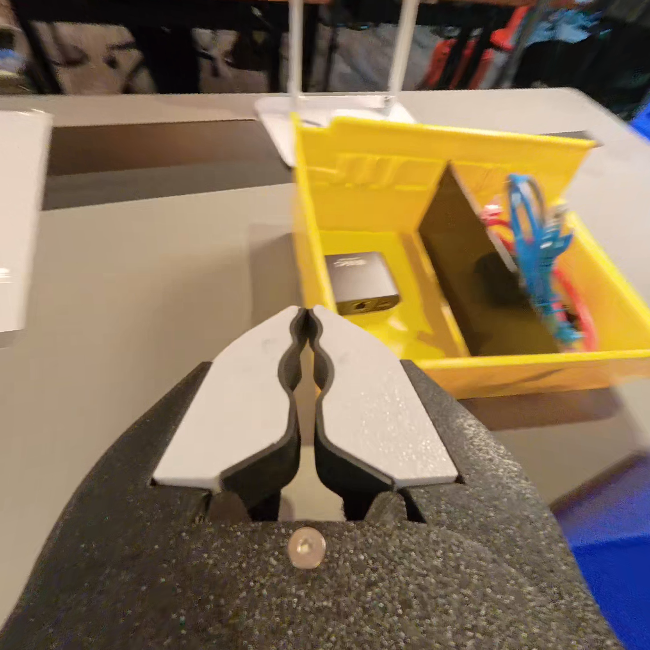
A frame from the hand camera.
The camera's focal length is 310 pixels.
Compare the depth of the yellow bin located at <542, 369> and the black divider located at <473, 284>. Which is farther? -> black divider
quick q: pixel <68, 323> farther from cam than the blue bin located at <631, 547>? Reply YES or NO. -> YES
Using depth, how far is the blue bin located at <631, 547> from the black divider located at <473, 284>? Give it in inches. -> 7.3
